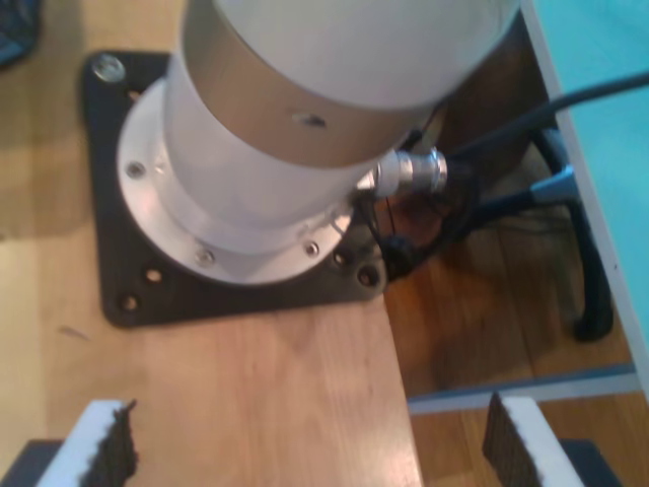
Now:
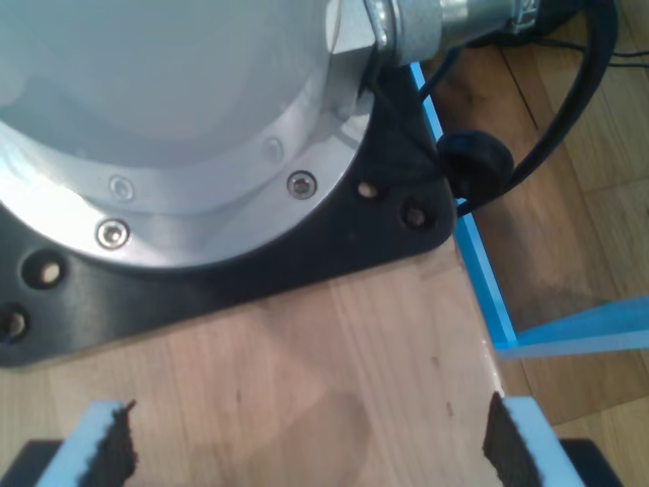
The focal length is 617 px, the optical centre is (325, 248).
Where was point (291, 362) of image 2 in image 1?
[286, 351]
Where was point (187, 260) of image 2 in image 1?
[242, 280]
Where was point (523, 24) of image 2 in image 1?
[437, 188]
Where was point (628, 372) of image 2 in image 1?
[453, 454]
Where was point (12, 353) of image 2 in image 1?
[129, 319]
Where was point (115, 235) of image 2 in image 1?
[206, 259]
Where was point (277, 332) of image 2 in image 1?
[280, 332]
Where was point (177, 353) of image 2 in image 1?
[221, 335]
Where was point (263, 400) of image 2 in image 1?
[267, 370]
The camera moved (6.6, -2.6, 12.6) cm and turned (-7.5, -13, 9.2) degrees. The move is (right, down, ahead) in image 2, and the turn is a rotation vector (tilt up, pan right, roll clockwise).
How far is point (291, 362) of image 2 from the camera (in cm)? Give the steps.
Match in image 1: (286, 351)
Lens distortion: small
Without the rotation = (286, 351) rotated by (7.5, 13, -9.2) degrees = (437, 264)
Parallax in x = 437 - 291 = 146 px
Pixels from centre = 437 - 325 = 112 px
Depth = (focal length · move right - pixels from centre · move ahead) / parallax = (617 · 6.6 - 112 · 12.6) / 146 = (4072.2 - 1411.2) / 146 = 2661 / 146 = 18.2 cm
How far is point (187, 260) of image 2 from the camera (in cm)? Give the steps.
Match in image 1: (242, 280)
Lens distortion: small
Without the rotation = (242, 280) rotated by (7.5, 13, -9.2) degrees = (382, 201)
Parallax in x = 382 - 187 = 195 px
Pixels from centre = 382 - 325 = 57 px
Depth = (focal length · move right - pixels from centre · move ahead) / parallax = (617 · 6.6 - 57 · 12.6) / 195 = (4072.2 - 718.2) / 195 = 3354 / 195 = 17.2 cm
